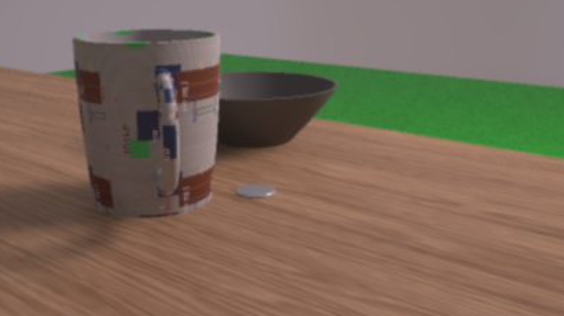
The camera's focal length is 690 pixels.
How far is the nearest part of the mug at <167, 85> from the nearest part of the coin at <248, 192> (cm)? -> 1.6
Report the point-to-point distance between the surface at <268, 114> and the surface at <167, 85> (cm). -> 17.7
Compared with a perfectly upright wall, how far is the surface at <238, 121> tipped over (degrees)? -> 40
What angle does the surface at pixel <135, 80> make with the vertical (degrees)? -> 2
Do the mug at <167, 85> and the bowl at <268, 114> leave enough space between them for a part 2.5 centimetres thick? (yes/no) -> yes
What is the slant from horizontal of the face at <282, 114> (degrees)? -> 51
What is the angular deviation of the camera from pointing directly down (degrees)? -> 74
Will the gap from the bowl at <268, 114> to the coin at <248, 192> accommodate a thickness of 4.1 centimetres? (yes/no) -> yes
